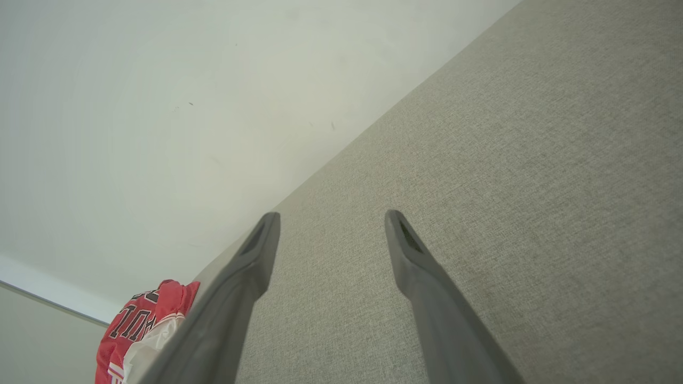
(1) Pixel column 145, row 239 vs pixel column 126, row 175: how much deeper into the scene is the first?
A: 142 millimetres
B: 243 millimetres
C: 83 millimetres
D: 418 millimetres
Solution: A
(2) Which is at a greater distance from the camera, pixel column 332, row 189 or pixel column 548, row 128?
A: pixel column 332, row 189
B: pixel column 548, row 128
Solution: A
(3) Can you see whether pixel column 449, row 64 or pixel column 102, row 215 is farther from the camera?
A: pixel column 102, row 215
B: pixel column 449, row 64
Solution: A
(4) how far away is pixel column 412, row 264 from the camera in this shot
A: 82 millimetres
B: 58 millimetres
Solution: A
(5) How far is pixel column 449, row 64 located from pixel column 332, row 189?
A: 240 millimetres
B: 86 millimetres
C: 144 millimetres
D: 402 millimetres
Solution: A
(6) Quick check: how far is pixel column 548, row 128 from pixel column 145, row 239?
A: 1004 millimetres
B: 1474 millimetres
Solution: A
